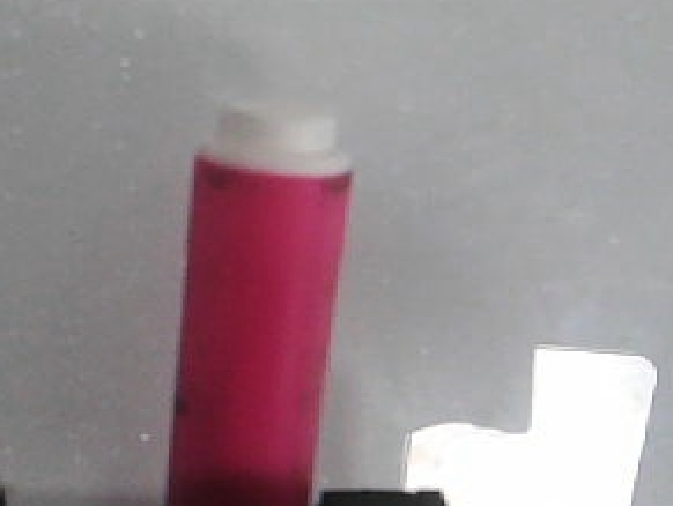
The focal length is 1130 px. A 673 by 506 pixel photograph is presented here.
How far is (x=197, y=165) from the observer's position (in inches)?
4.00

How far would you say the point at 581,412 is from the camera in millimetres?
127

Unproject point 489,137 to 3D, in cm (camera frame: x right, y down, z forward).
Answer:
(1.5, -1.2, 11.9)

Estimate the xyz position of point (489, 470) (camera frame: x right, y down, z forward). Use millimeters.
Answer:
(16, 24, 126)

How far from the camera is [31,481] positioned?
116mm

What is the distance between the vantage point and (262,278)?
0.100m

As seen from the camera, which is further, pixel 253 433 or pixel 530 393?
pixel 530 393

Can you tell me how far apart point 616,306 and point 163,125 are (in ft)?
0.169

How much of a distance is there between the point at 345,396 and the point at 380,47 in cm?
3.6

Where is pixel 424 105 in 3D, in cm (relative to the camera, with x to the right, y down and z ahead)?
(0.9, -1.5, 11.7)

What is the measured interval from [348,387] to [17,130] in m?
0.044

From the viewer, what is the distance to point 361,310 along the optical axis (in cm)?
12.0

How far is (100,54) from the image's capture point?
0.109 meters

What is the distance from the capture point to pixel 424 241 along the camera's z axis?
4.71 inches

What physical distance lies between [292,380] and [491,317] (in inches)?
1.10

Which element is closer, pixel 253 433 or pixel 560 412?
pixel 253 433

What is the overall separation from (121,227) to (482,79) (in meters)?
0.039

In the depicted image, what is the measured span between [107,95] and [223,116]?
0.047 ft

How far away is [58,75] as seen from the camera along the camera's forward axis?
0.109m

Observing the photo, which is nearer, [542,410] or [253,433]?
[253,433]

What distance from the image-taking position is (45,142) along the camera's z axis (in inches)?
4.33
